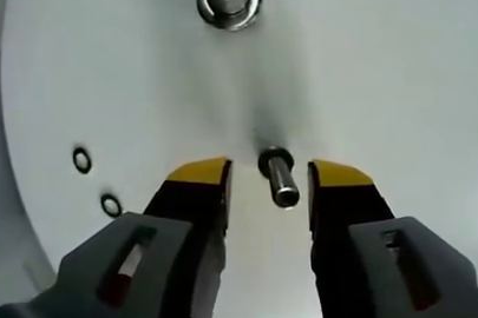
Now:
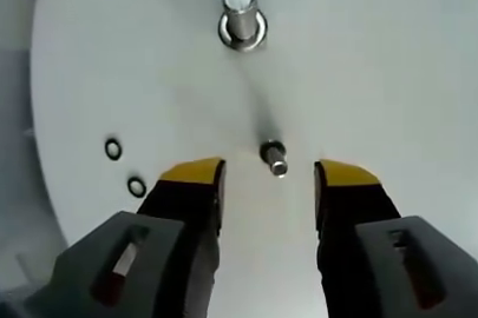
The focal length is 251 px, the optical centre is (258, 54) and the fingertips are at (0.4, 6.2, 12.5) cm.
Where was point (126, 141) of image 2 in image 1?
[96, 152]
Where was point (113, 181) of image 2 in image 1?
[86, 198]
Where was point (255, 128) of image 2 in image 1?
[250, 130]
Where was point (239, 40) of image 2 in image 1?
[223, 15]
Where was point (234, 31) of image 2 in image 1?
[216, 2]
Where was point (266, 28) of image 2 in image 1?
[260, 0]
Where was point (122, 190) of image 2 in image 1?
[96, 208]
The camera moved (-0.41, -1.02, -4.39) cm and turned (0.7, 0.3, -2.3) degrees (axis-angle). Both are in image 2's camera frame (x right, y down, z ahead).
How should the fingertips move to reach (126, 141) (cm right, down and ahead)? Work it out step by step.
In image 1: (96, 152)
Lens distortion: too large to triangulate
Depth by eye ≈ 17.6 cm
Right of the camera ≈ -10.8 cm
Down from the camera ≈ 7.2 cm
Offset = (right, down, depth) − fingertips = (-10.8, 7.2, 17.6) − (0.4, 6.2, 12.5) = (-11.2, 1.0, 5.1) cm
Would the fingertips close on that exact spot? no
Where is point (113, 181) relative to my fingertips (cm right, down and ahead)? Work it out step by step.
In image 1: (86, 198)
Lens distortion: too large to triangulate
Depth by eye ≈ 16.7 cm
Right of the camera ≈ -12.3 cm
Down from the camera ≈ 10.9 cm
Offset = (right, down, depth) − fingertips = (-12.3, 10.9, 16.7) − (0.4, 6.2, 12.5) = (-12.7, 4.7, 4.2) cm
Would the fingertips close on that exact spot? no
